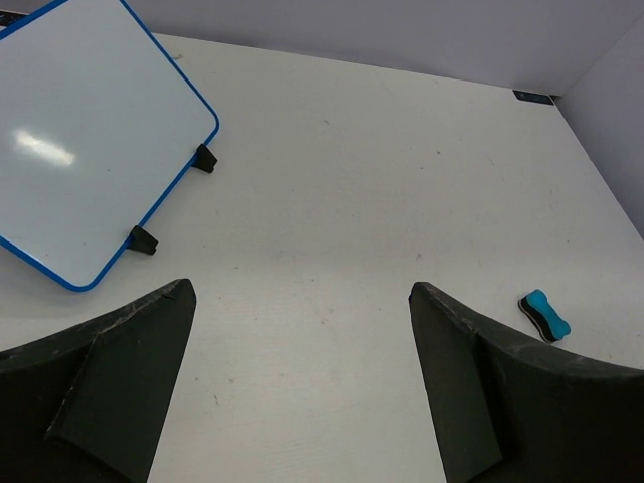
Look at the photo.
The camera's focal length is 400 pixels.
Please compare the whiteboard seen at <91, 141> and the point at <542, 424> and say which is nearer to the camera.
The point at <542, 424>.
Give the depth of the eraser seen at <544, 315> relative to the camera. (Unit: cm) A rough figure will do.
55 cm.
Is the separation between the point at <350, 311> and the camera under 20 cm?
Nope.
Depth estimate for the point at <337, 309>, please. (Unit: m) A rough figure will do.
0.49 m.
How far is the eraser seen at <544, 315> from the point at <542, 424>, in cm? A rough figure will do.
57 cm.
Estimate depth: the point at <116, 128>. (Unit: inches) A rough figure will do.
17 in.
